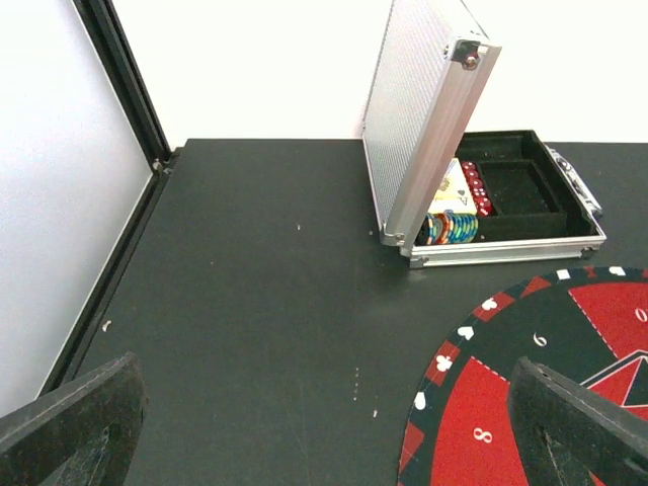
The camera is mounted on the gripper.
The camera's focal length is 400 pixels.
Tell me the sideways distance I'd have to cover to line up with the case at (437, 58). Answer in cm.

Right by 7.5 centimetres.

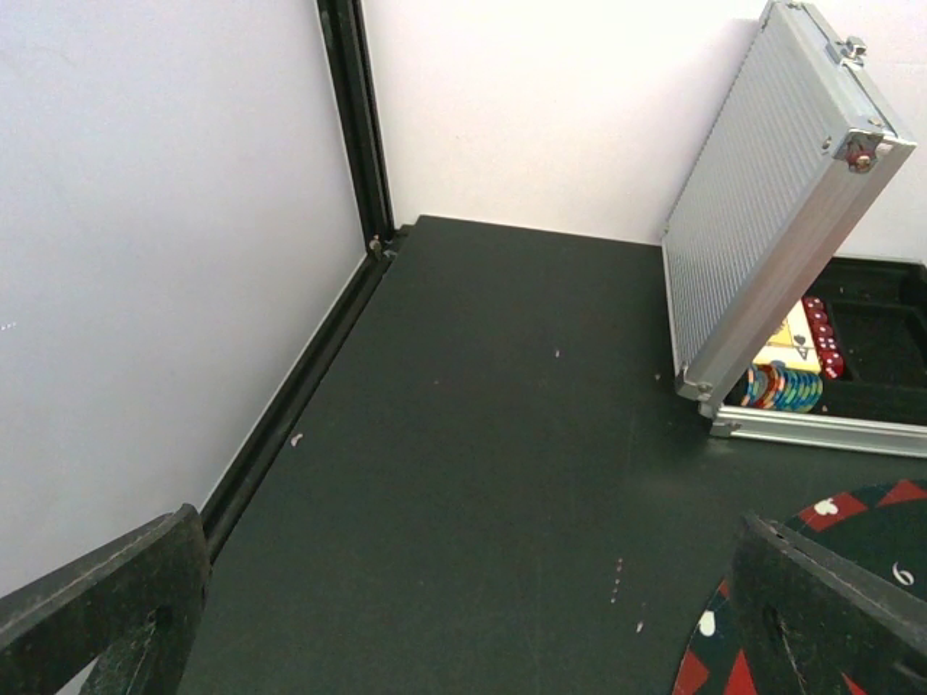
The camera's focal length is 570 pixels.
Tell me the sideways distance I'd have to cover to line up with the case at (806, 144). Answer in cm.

Right by 17.7 centimetres.

